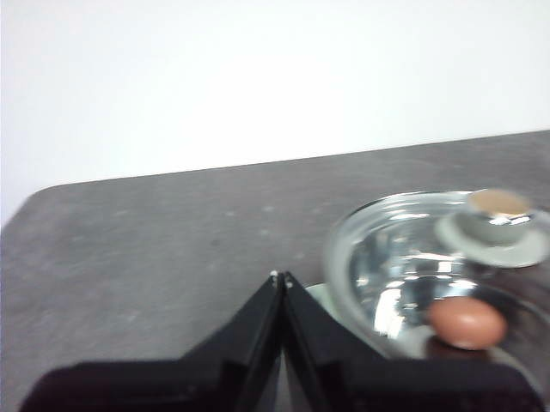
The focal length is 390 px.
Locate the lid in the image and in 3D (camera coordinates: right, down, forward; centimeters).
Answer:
(412, 250), at (13.5, 4.5, 40.1)

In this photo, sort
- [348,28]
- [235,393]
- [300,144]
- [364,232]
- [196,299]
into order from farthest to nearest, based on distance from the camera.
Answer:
[300,144]
[348,28]
[196,299]
[364,232]
[235,393]

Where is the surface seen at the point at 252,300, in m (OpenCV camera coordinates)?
(-0.008, 0.026, 0.107)

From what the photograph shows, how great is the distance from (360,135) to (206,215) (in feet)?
1.294

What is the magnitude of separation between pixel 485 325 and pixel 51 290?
0.492m

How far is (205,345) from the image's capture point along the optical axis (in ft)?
0.279

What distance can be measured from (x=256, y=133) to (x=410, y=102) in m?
0.330

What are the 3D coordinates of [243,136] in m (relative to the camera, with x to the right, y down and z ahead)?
(-0.077, -0.144, 0.792)

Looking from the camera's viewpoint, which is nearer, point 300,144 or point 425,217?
point 425,217

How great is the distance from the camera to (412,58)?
0.775 meters

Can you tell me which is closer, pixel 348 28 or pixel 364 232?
pixel 364 232

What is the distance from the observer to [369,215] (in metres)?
0.381

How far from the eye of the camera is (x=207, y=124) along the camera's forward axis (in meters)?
0.766

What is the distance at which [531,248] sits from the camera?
0.265 m

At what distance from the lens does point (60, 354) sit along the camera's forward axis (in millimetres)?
408

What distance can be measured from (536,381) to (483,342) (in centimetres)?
6.5

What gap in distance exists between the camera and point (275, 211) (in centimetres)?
63.1

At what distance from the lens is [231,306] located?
1.497 feet
